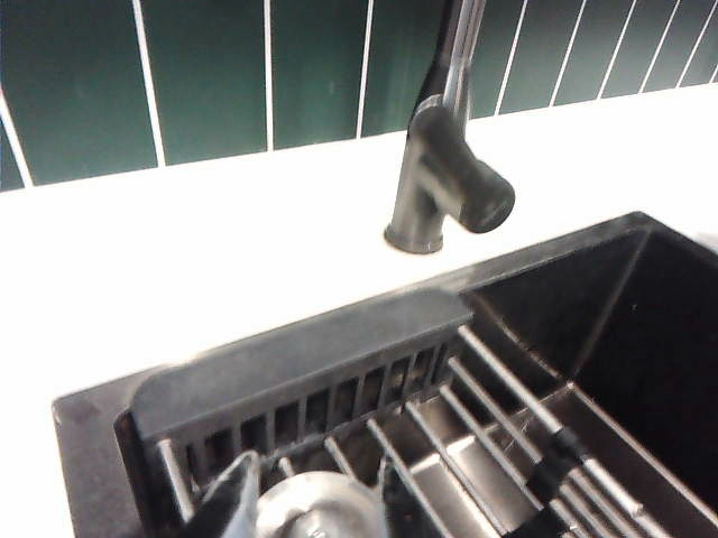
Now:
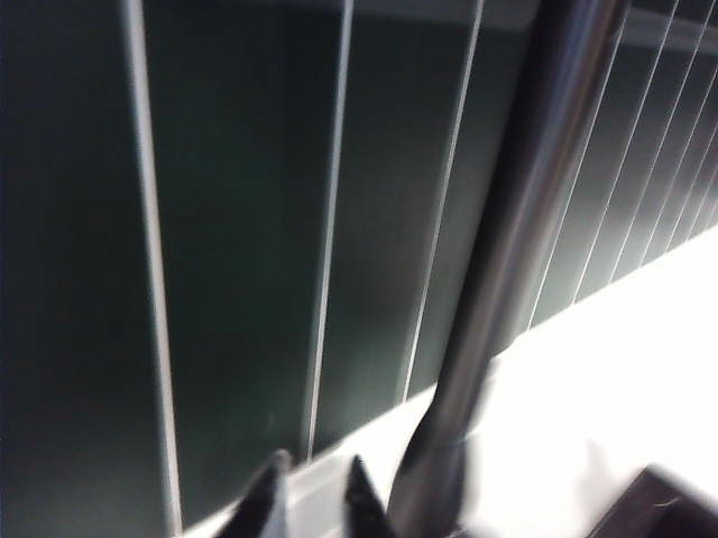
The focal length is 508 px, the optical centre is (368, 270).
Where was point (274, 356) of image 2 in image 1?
[335, 30]
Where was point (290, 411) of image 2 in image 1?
[345, 88]
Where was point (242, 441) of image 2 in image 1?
[312, 96]
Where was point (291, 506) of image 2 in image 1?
[343, 163]
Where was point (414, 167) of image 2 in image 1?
out of view
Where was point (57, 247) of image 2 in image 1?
out of view
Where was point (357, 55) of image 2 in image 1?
out of view
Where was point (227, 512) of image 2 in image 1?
[301, 153]
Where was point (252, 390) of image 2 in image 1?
[320, 53]
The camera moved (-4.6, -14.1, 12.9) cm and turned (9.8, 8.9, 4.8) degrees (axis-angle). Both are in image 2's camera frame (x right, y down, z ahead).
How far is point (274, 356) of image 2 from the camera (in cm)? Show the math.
In image 1: (335, 30)
Lens distortion: small
Without the rotation = (335, 30) rotated by (-9.8, -8.9, -4.8) degrees = (243, 131)
Shift in y = 131 − 356 = -225 px
Pixels from centre = 131 − 270 = -139 px
Depth = (focal length × move down − pixels from centre × move ahead) / shift = (508 × (-14.1) − (-139) × 12.9) / (-225) = (-7162.8 − (-1793.1)) / (-225) = -5369.7 / (-225) = 23.9 cm
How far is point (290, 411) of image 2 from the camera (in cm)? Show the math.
In image 1: (345, 88)
Lens distortion: small
Without the rotation = (345, 88) rotated by (-9.8, -8.9, -4.8) degrees = (256, 184)
Shift in y = 184 − 411 = -227 px
Pixels from centre = 184 − 270 = -86 px
Depth = (focal length × move down − pixels from centre × move ahead) / shift = (508 × (-14.1) − (-86) × 12.9) / (-227) = (-7162.8 − (-1109.4)) / (-227) = -6053.4 / (-227) = 26.7 cm
